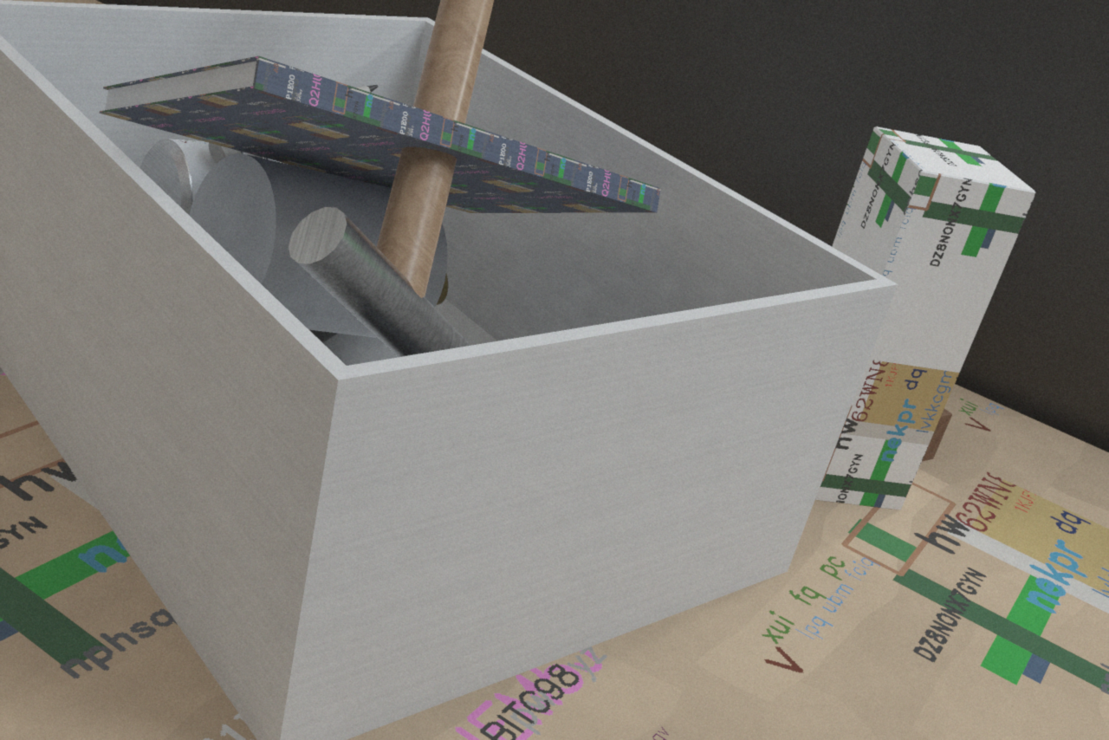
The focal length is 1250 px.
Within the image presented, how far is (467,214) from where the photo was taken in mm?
820

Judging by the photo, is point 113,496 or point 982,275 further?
point 982,275

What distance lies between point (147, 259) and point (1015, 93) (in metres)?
0.62

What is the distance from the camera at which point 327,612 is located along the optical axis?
0.45 m

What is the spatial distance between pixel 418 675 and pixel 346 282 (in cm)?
15.9

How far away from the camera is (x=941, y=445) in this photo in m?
0.83

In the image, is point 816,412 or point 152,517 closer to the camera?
point 152,517

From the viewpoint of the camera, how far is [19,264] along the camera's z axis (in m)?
0.62

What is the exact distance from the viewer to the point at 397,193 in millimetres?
545

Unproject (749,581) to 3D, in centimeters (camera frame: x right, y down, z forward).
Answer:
(10.0, 10.8, 64.0)

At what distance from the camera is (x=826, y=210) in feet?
3.14

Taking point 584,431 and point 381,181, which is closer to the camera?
point 584,431

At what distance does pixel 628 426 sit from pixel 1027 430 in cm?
48.4

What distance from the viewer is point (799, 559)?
0.67 m

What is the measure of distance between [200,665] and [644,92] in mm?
647

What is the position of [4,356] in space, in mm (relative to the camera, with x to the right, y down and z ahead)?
(-289, -7, 657)

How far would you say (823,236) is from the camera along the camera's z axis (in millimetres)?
965

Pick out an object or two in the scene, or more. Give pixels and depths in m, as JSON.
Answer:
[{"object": "hammer", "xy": [411, 208], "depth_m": 0.538}]
